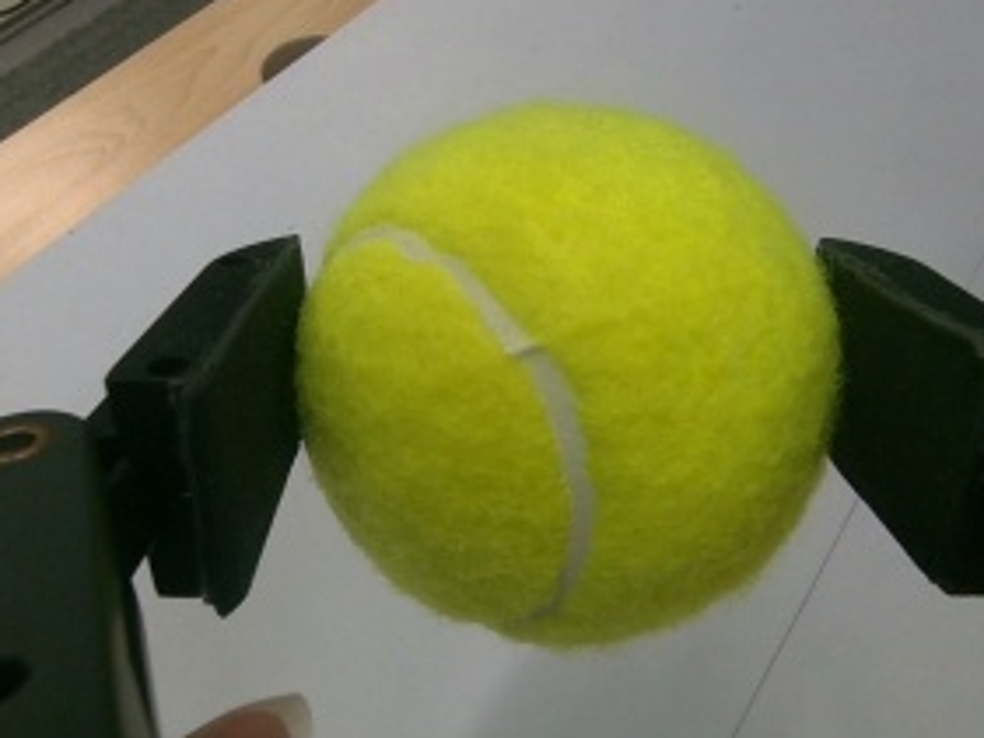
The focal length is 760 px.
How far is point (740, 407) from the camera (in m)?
0.08
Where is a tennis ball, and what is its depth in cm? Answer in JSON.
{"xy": [565, 341], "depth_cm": 7.9}
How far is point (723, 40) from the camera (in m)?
0.36
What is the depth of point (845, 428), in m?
0.10
